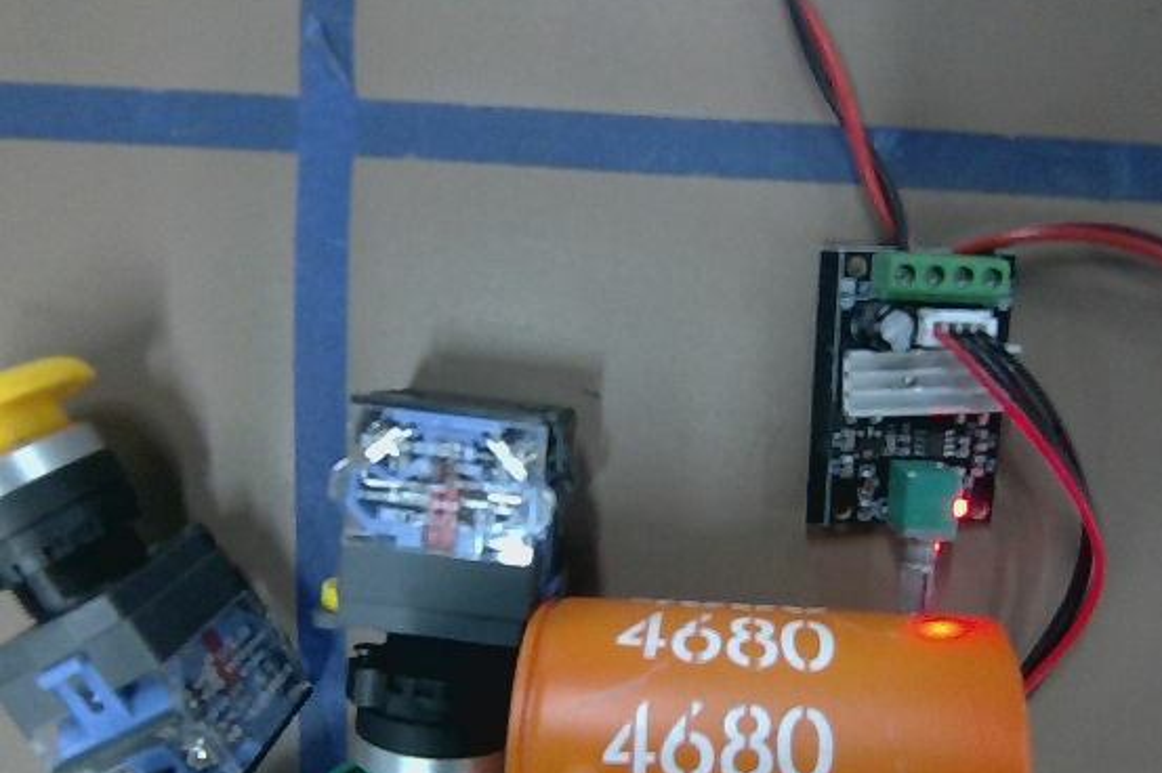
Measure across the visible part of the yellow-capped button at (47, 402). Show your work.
Actual size ≈ 1.3 cm
Opposite edges: (47, 358), (47, 433)
Size in pixels = 433 − 358 = 75 px
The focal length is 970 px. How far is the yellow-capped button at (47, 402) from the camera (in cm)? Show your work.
Depth = focal length × actual size ÷ size in pixels = 970 × 1.3 ÷ 75 = 16.8 cm
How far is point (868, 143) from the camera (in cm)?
17.2
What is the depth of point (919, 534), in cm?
17.1
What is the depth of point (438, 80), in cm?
17.4
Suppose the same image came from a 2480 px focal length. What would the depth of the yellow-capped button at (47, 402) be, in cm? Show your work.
Depth = focal length × actual size ÷ size in pixels = 2480 × 1.3 ÷ 75 = 43.0 cm
